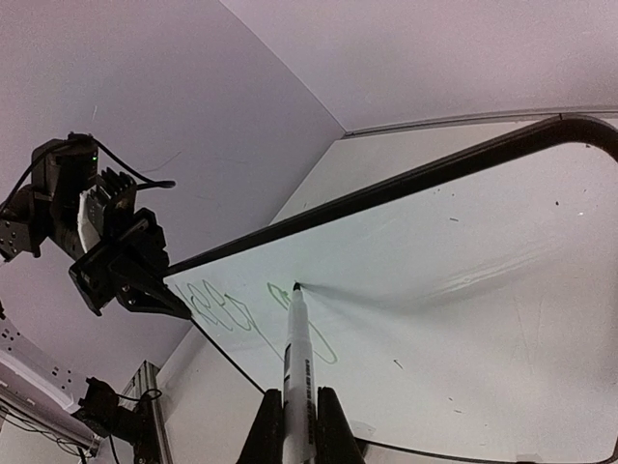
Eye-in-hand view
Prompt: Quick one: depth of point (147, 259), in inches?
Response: About 10.5 in.

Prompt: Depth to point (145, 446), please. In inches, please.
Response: About 18.5 in.

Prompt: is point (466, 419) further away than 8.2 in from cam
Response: Nope.

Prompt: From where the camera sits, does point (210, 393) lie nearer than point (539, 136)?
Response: Nope.

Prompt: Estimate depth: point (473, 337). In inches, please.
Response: About 4.3 in.

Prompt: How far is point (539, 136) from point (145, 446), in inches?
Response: About 26.3 in.

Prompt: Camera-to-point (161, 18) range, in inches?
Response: About 23.0 in.

